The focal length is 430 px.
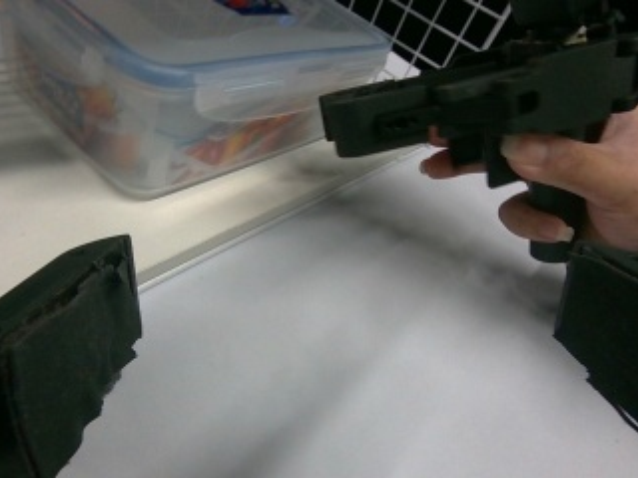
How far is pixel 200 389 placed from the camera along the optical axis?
160 mm

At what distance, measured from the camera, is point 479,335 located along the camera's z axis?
0.240 meters

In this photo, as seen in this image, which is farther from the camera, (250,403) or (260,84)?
(260,84)

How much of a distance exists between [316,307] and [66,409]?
0.155 m

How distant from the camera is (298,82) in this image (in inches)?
8.44

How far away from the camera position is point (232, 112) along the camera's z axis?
0.193 metres

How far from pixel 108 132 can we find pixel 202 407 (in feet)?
0.385

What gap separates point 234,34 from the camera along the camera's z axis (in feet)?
0.638

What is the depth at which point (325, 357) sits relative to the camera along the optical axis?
0.192 meters

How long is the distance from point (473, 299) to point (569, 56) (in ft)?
0.470

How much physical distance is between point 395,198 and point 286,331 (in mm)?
154

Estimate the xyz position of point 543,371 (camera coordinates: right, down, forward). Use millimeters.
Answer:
(122, 72, 239)

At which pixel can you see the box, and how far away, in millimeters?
[184, 90], 163 millimeters

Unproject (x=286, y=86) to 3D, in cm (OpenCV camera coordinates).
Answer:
(-1.6, -7.4, 20.9)

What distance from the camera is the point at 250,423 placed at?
0.158 metres

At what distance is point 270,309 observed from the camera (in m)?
0.199

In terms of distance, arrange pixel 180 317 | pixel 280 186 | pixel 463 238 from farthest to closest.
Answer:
1. pixel 463 238
2. pixel 280 186
3. pixel 180 317

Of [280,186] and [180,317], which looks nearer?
[180,317]
